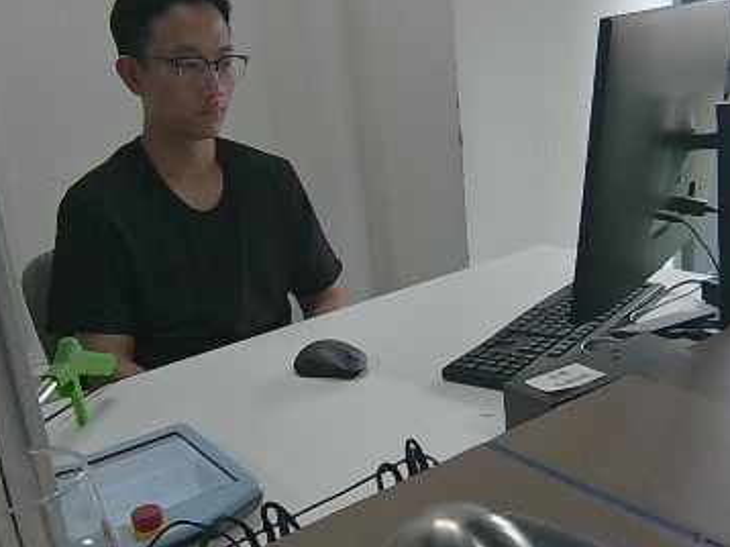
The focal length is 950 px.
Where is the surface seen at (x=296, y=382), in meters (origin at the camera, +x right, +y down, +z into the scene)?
(-0.096, 0.154, 1.331)

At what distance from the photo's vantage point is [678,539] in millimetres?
668

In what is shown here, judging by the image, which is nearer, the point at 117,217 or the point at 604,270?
the point at 604,270

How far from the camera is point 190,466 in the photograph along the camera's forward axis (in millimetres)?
1052

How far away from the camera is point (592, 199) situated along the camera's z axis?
955mm

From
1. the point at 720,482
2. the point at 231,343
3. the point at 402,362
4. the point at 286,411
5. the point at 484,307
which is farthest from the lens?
the point at 231,343

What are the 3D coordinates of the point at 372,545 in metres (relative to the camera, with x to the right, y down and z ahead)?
(0.005, 0.205, 0.705)

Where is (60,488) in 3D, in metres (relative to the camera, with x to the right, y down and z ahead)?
(-0.137, 0.097, 0.428)

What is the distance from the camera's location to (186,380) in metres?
1.383

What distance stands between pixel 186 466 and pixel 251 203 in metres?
0.770

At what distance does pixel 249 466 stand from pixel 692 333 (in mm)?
602

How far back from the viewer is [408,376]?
131.2 centimetres

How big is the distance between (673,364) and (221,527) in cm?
49.1

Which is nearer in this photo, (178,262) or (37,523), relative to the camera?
(37,523)

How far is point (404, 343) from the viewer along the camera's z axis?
1442mm

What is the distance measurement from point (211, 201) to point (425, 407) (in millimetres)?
678

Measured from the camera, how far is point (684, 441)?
0.811 meters

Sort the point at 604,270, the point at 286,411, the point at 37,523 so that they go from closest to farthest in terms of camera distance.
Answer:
the point at 37,523 < the point at 604,270 < the point at 286,411

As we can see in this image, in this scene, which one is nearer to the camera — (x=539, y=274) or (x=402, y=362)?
(x=402, y=362)

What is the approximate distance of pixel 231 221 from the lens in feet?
5.617

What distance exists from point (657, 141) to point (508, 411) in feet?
1.163

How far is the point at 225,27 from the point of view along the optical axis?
1.643 metres

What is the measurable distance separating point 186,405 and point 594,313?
1.892 ft
